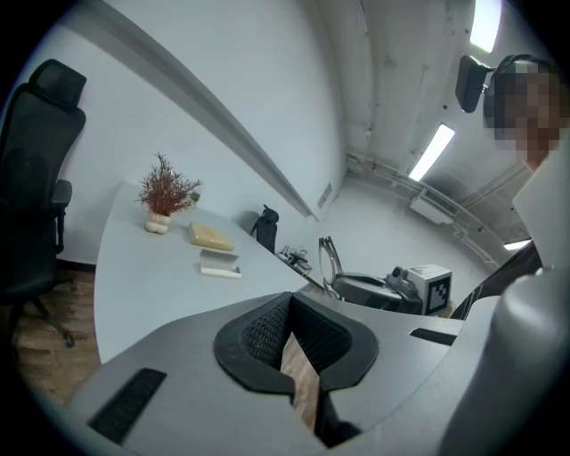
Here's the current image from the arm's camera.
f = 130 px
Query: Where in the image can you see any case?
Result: [219, 264]
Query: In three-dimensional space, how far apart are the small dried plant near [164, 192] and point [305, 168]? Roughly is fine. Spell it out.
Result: One hundred seventy centimetres.
